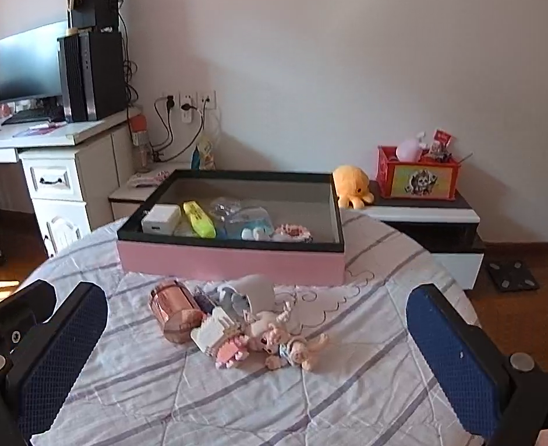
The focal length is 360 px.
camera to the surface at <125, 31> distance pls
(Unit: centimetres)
138.6 centimetres
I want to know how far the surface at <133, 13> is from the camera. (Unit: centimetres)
134.8 centimetres
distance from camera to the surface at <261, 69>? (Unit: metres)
1.426 metres
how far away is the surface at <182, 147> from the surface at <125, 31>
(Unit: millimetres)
630 millimetres
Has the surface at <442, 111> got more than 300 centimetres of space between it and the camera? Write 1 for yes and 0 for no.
0
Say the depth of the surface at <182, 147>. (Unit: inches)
62.8 inches
